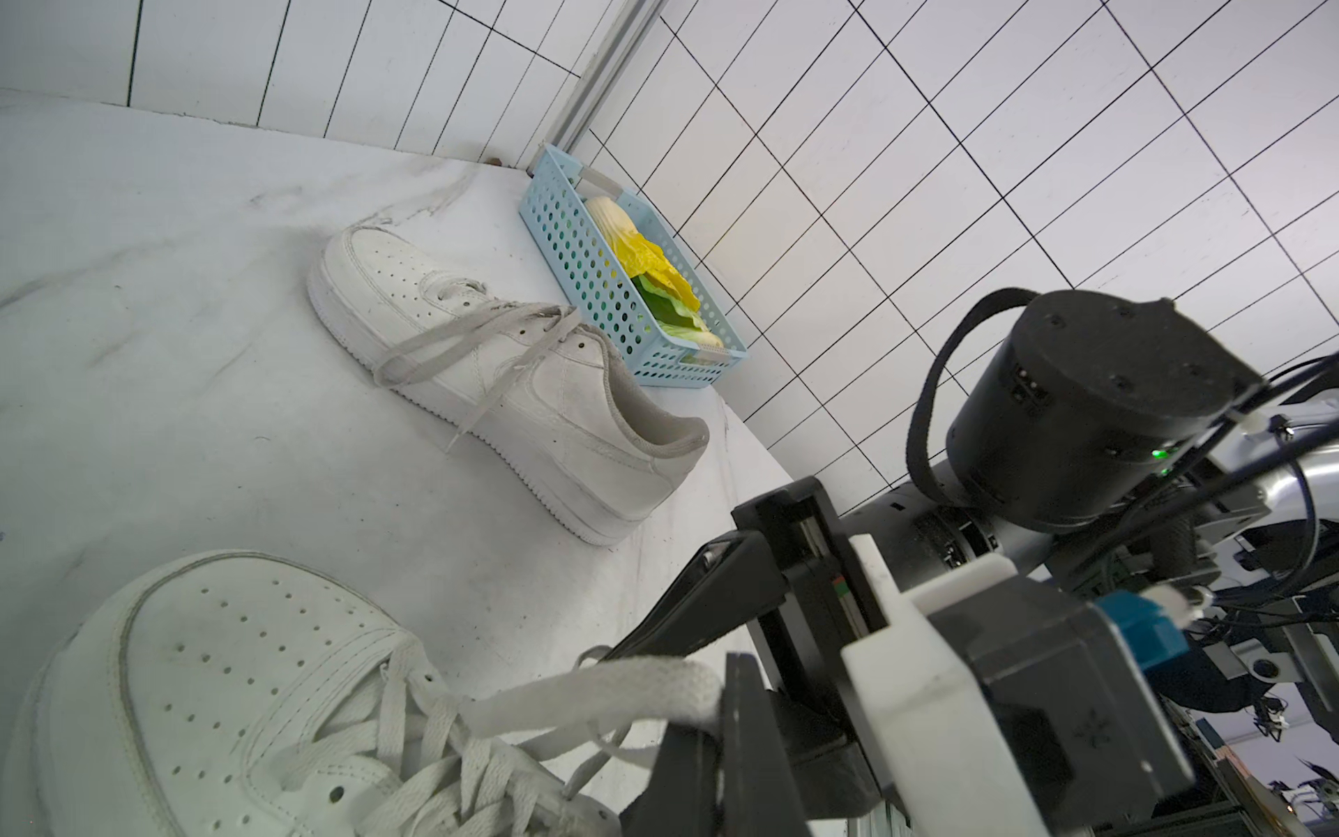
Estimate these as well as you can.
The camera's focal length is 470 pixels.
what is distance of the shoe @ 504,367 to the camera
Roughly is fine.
Its depth is about 298mm.
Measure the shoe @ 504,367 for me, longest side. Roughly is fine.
around 263mm
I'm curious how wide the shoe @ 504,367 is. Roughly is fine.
That'd be about 99mm.
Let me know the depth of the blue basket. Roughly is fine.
About 510mm from the camera.
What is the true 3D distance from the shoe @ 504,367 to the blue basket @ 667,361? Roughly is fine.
Around 232mm.
